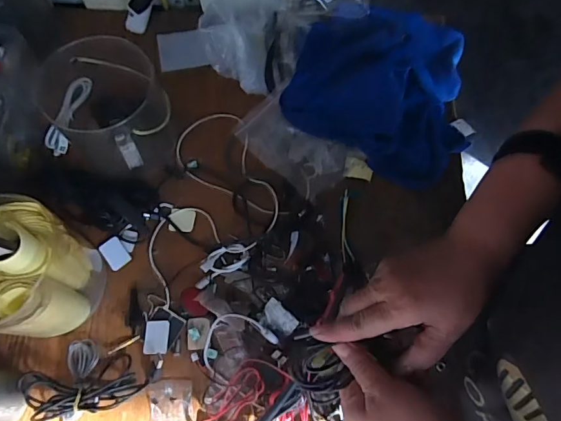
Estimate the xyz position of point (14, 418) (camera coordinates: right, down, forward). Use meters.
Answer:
(-0.279, 0.220, 0.481)

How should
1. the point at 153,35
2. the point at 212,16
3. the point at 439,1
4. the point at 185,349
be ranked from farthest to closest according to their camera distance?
the point at 439,1 → the point at 153,35 → the point at 212,16 → the point at 185,349

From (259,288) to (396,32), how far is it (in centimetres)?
39.3

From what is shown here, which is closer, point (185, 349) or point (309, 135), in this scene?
point (185, 349)

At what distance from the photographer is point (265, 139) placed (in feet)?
1.948

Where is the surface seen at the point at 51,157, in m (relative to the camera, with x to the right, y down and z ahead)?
(-0.292, -0.067, 0.591)

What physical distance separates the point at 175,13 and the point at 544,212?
58.4 centimetres

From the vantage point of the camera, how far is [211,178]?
58.0cm

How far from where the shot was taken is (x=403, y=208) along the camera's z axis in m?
0.559

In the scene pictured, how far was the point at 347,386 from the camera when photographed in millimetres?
328

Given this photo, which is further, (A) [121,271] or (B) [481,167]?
(B) [481,167]

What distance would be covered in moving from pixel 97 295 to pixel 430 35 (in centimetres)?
55.3

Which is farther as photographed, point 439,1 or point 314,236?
point 439,1

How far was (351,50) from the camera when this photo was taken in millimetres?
577

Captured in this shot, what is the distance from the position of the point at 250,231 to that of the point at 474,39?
57.42 inches

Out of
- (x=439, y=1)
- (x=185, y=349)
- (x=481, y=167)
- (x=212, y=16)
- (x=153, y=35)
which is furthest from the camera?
(x=439, y=1)

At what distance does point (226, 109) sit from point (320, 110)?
149mm

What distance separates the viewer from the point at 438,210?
552mm

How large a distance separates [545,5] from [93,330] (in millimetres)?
1802

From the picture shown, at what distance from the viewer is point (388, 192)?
22.27 inches

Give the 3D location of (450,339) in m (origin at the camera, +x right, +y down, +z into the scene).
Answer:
(0.122, 0.092, 0.303)

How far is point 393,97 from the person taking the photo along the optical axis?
54.0 cm

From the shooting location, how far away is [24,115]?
0.590m
